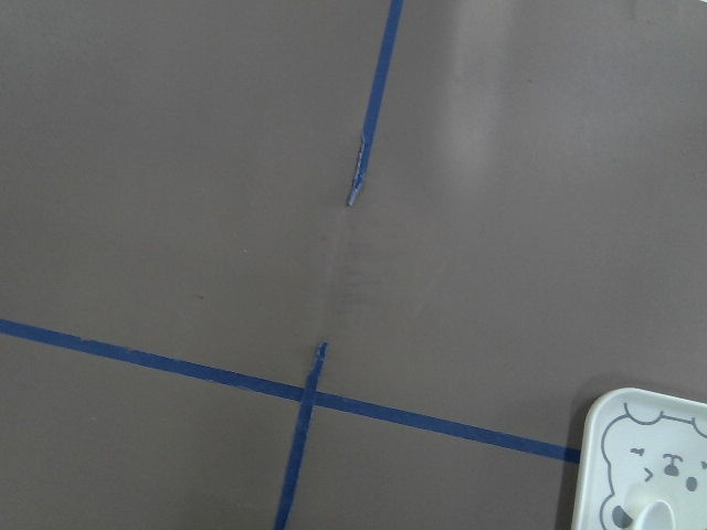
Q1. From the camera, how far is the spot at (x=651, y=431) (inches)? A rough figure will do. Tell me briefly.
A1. Somewhere near 15 in.

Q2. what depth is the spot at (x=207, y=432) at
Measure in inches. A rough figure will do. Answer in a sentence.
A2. The camera is 14 in from the spot at (x=207, y=432).

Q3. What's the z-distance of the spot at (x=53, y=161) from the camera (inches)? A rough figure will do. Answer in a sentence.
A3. That's 15 in.

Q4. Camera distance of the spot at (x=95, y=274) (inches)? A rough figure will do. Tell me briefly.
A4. 15 in.

